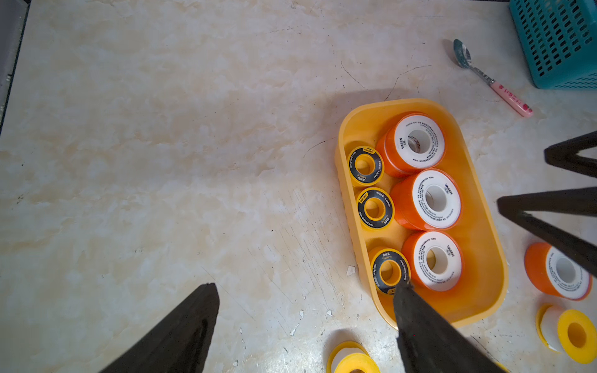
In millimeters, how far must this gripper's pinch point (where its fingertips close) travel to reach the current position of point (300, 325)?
196

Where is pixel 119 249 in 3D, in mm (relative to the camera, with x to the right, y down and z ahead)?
(-218, 79, 252)

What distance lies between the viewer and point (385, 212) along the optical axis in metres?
0.274

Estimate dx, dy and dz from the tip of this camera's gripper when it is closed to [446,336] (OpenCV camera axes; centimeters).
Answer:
(4.5, -0.5, -3.1)

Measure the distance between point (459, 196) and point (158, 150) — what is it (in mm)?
394

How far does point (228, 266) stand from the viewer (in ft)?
0.853

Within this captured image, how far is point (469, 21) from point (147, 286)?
0.660 meters

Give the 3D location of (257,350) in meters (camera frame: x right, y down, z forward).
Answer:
(-0.050, 0.187, 0.244)

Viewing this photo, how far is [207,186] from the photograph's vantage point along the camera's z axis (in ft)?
0.913

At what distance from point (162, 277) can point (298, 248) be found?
0.166 m

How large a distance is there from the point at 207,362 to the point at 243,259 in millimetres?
109

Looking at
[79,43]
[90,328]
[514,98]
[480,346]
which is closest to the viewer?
[90,328]

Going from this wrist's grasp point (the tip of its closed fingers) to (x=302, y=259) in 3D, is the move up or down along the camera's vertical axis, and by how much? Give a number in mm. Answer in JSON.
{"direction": "down", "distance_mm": 46}

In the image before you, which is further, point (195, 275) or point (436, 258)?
point (436, 258)

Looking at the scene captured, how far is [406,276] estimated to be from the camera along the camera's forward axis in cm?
25.8

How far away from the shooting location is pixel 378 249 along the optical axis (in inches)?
10.53

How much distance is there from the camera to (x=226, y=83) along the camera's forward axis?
0.314 metres

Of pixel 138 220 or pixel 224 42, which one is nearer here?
pixel 138 220

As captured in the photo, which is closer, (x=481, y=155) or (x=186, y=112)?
(x=186, y=112)

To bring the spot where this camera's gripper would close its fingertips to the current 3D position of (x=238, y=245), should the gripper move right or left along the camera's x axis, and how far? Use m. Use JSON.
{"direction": "left", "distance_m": 0.080}

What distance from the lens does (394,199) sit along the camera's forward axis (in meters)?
0.283

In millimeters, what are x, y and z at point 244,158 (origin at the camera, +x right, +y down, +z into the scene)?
(-78, -28, 292)

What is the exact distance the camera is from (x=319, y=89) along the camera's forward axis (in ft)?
1.079

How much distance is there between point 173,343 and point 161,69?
13.95 inches

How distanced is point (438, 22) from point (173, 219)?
1.772 ft

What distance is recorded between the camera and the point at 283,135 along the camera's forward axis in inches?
12.01

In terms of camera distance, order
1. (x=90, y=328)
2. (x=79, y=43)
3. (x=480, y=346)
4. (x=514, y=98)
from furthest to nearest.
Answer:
1. (x=514, y=98)
2. (x=79, y=43)
3. (x=480, y=346)
4. (x=90, y=328)
